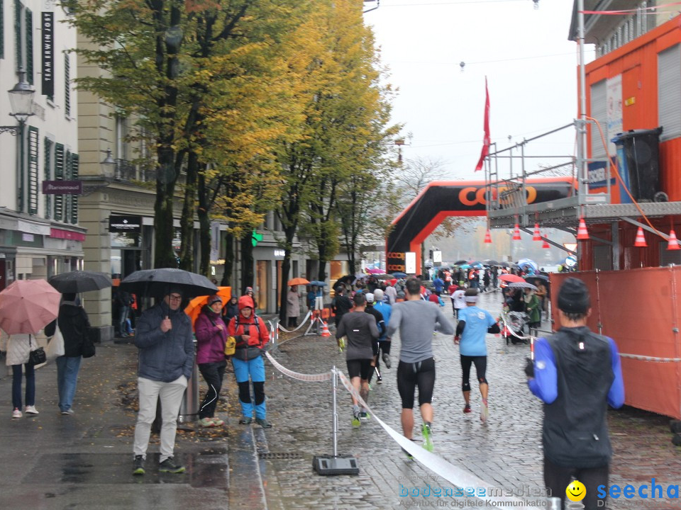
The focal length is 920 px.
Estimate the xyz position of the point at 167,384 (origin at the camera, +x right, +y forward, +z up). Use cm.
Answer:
(-165, 879, -123)

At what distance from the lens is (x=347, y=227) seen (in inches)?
1726

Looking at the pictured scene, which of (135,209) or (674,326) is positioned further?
(135,209)

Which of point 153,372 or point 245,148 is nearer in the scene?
point 153,372

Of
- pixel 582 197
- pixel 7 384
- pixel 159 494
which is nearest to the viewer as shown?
pixel 159 494

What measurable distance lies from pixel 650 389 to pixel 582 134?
4177 millimetres

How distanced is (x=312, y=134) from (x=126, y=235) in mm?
8051

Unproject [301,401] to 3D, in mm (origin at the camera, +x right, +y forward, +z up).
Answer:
(-629, 14740, -2339)

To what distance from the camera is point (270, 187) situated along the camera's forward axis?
2896 cm

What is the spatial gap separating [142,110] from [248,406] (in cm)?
739

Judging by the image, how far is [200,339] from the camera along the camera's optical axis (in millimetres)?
11788

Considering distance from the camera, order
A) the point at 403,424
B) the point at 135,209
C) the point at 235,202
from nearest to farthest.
the point at 403,424 < the point at 235,202 < the point at 135,209

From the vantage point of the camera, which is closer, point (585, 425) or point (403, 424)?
point (585, 425)

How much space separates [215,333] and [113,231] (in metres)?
18.5

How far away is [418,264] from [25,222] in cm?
3006

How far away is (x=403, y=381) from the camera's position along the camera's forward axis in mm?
9862

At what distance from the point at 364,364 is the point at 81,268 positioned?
17941mm

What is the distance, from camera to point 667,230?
14.3m

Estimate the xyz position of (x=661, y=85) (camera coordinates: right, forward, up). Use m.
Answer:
(4.98, 14.27, 2.63)

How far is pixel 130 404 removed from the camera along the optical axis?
13414 mm

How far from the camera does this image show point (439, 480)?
28.3ft

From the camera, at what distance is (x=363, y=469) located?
9.26m

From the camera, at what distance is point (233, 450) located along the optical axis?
33.5 feet
